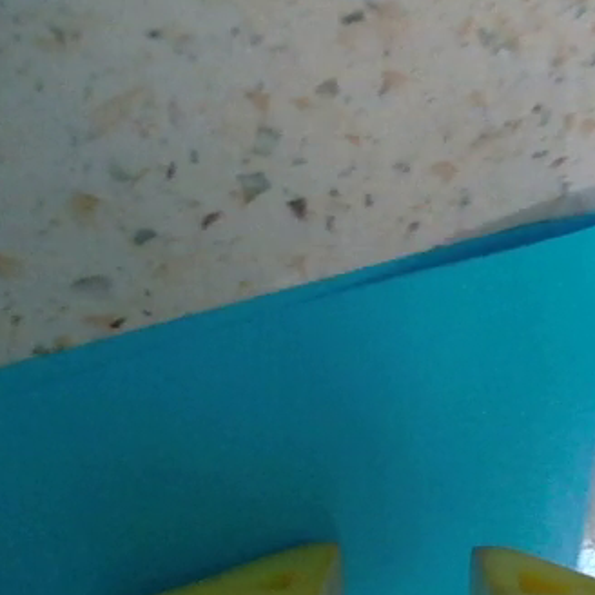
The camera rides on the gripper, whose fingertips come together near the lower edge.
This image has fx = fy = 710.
In the wrist camera image, the vertical offset of the blue sheet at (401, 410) from the gripper's pointing line is 0.8 inches up.
Ignoring sideways offset, the blue sheet is ahead of the fingertips along the approach axis by 0.4 inches.
